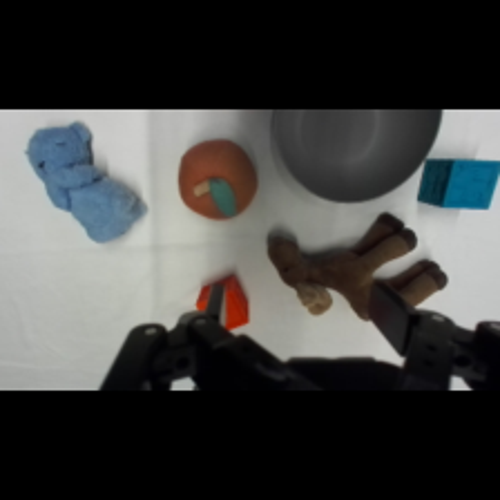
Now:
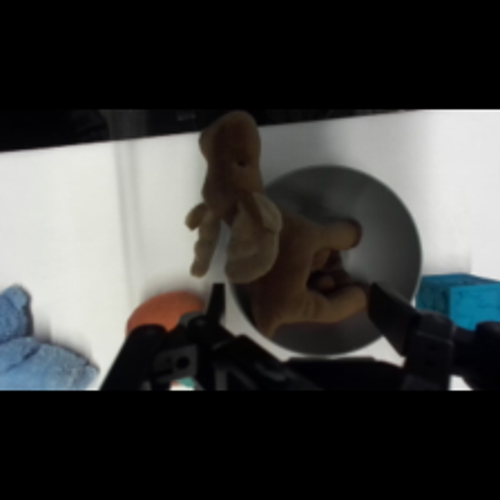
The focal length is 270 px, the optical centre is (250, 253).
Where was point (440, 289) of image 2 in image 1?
[445, 163]
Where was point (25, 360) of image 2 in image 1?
[94, 182]
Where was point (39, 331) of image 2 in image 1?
[98, 166]
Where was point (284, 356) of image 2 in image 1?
[301, 216]
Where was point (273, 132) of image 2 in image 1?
out of view
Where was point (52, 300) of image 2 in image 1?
[110, 140]
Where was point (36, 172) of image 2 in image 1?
out of view
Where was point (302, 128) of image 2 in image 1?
out of view
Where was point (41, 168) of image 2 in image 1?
out of view
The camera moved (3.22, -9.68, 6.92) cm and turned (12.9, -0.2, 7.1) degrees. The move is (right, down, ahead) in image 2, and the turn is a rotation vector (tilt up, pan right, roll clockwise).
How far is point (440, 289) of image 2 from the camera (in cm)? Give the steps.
In image 1: (445, 163)
Lens distortion: small
Corrected for the turn = (445, 163) rotated by (-12.9, 0.2, -7.1) degrees = (427, 205)
Disparity in y = 205 - 289 = -84 px
Pixels from centre = 205 - 253 = -48 px
Depth = (focal length * move down - pixels from centre * move ahead) / disparity = (270 * (-9.68) - (-48) * 6.92) / (-84) = (-2613.6 - (-332.16)) / (-84) = -2281.44 / (-84) = 27.2 cm
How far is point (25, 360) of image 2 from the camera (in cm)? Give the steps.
In image 1: (94, 182)
Lens distortion: small
Corrected for the turn = (94, 182) rotated by (-12.9, 0.2, -7.1) degrees = (95, 263)
Disparity in y = 263 - 360 = -97 px
Pixels from centre = 263 - 253 = 10 px
Depth = (focal length * move down - pixels from centre * move ahead) / disparity = (270 * (-9.68) - 10 * 6.92) / (-97) = (-2613.6 - 69.2) / (-97) = -2682.8 / (-97) = 27.7 cm
